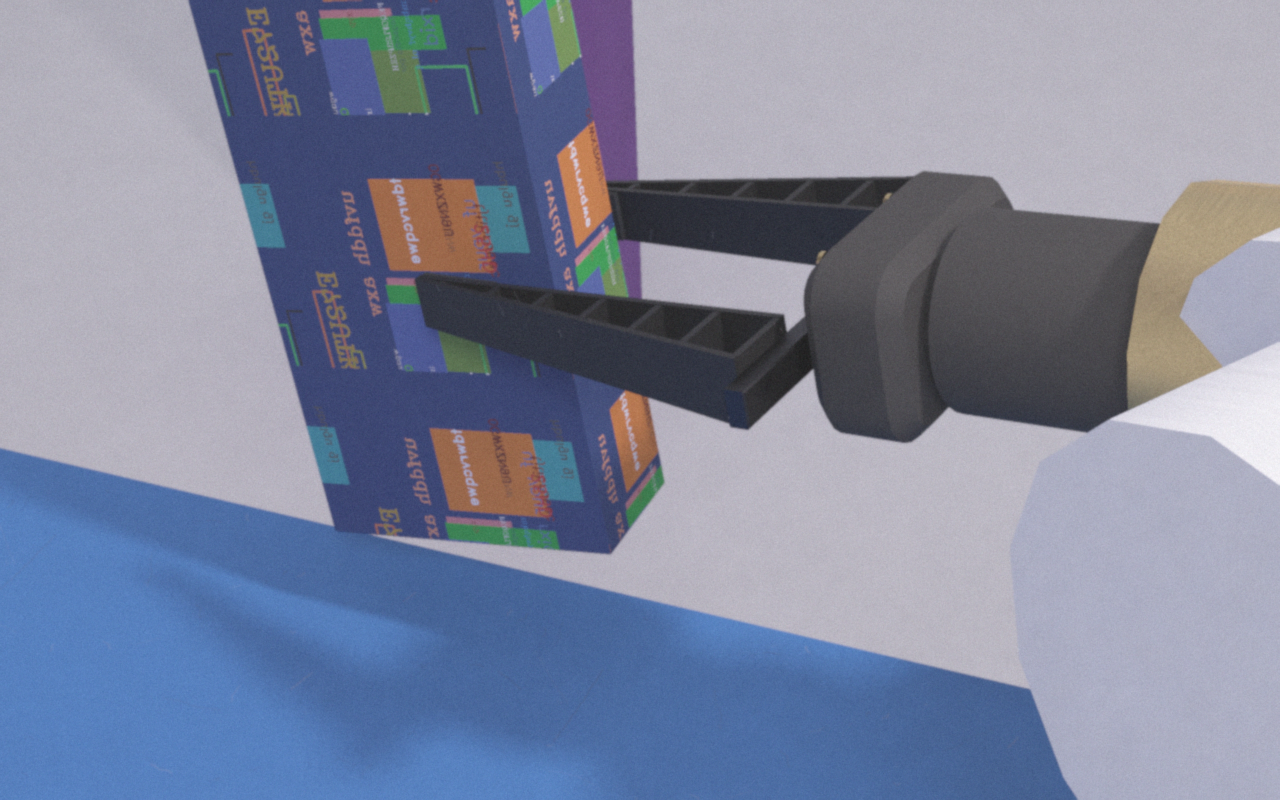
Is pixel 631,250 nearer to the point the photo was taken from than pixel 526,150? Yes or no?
no
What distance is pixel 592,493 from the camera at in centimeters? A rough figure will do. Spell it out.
sixty-five centimetres
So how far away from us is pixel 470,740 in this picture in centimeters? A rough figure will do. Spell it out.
sixty-seven centimetres
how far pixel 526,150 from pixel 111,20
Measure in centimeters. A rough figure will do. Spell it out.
two hundred forty-four centimetres
